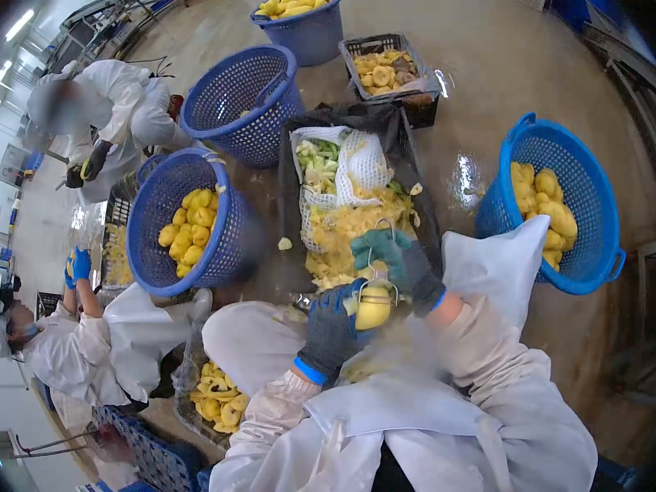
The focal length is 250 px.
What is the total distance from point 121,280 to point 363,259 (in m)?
0.931

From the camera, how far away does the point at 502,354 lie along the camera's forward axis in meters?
0.256

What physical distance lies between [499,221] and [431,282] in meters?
0.384

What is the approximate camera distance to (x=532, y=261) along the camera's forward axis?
310 millimetres

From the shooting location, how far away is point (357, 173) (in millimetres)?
623

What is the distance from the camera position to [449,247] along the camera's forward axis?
490mm

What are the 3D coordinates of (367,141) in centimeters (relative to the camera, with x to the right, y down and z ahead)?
(10.7, -27.7, 62.7)

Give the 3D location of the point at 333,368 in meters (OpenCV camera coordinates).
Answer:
(0.009, 0.188, 0.357)

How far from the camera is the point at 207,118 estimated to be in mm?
836

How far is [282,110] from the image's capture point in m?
0.713

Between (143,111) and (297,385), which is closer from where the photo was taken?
(297,385)

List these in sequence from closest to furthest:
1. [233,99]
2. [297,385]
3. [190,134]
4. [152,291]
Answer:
[297,385] → [152,291] → [190,134] → [233,99]

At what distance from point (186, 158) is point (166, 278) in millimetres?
421

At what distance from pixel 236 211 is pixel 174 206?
0.346 metres

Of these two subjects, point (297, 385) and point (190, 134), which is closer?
point (297, 385)

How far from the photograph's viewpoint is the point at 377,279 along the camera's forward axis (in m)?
0.346

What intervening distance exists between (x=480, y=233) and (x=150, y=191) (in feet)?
3.640

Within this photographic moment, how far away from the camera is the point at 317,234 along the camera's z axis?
2.298ft

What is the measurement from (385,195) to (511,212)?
1.102 ft

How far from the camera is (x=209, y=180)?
0.850m

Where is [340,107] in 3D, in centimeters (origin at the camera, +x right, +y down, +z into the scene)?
(3.6, -37.5, 61.3)

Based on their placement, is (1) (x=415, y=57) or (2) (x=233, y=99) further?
(2) (x=233, y=99)

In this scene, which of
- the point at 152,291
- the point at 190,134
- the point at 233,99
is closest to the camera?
the point at 152,291
